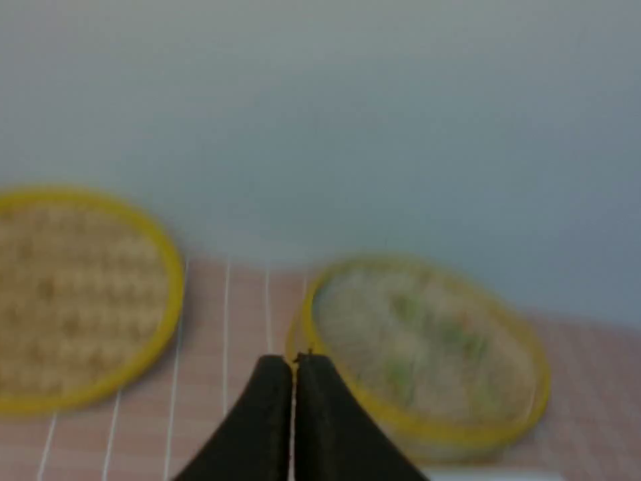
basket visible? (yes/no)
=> yes
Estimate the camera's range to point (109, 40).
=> 51cm
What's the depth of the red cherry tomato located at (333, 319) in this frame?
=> not in frame
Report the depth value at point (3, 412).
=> 49cm
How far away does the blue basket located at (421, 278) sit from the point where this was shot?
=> no blue basket visible
